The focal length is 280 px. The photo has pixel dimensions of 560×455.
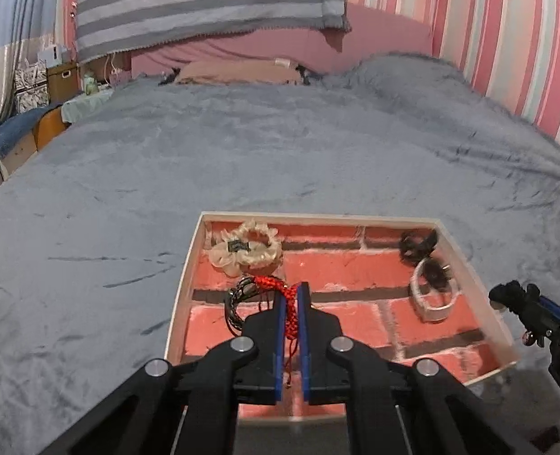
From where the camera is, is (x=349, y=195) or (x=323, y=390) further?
(x=349, y=195)

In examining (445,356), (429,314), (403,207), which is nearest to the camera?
(445,356)

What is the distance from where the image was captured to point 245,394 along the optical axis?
6.3 centimetres

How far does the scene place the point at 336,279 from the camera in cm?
31.2

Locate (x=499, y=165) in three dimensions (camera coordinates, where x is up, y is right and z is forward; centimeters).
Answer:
(14.9, 54.5, 52.1)

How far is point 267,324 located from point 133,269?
26.9 centimetres

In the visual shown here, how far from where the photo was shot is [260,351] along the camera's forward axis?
77 mm

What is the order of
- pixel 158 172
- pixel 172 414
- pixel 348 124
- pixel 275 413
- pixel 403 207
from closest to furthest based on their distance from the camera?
pixel 172 414 → pixel 275 413 → pixel 403 207 → pixel 158 172 → pixel 348 124

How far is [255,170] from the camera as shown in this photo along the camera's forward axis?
0.51 metres

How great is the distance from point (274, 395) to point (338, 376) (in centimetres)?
1.8

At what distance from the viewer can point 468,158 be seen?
1.964 feet

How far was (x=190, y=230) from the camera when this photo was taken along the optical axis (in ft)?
1.19

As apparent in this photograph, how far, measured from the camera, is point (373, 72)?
48.83 inches

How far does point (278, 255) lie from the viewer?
0.31 meters

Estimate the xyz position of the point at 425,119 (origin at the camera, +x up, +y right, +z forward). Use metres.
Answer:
(0.370, 0.496, 0.806)

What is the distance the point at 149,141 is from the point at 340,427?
66.7cm

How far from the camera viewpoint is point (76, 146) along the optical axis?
576 millimetres

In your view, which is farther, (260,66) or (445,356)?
(260,66)

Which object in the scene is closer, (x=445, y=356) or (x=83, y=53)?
(x=445, y=356)

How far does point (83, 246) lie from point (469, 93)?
160.8 cm

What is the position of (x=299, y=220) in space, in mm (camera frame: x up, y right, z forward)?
(9, 25, 351)

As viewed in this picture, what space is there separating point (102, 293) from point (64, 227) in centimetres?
17.1

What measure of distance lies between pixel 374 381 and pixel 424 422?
0.057 ft
